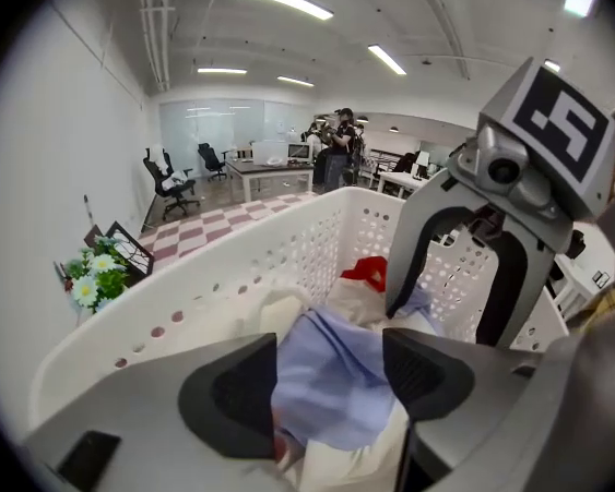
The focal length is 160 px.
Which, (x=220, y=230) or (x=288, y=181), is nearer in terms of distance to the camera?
(x=220, y=230)

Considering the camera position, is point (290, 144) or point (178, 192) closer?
point (290, 144)

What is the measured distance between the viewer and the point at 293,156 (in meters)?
1.791

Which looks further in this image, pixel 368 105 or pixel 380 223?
pixel 368 105

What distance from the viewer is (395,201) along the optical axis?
0.643 feet

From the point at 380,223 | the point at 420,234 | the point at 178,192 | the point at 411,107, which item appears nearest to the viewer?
the point at 420,234

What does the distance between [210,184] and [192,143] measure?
1.489m

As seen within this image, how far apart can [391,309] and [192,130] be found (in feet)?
18.303

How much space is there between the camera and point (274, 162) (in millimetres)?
1580

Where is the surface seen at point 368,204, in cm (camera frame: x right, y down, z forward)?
(8.7, -6.0, 22.3)

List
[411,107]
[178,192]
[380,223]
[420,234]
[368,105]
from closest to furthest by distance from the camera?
[420,234] < [380,223] < [178,192] < [411,107] < [368,105]

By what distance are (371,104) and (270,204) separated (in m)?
5.098

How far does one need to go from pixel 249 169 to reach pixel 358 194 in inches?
58.61

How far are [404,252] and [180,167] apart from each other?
18.098ft

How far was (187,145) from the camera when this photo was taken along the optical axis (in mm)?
3598

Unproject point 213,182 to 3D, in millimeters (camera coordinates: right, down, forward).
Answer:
(-2393, -1599, 3817)

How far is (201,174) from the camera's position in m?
4.164

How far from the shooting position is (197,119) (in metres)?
3.413

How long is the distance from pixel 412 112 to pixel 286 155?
394.0cm

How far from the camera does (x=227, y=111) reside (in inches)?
148.06

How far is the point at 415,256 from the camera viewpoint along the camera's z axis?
97mm

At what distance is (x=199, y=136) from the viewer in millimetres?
3668

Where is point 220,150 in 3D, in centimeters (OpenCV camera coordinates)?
(-257.0, -276.9, 419.3)
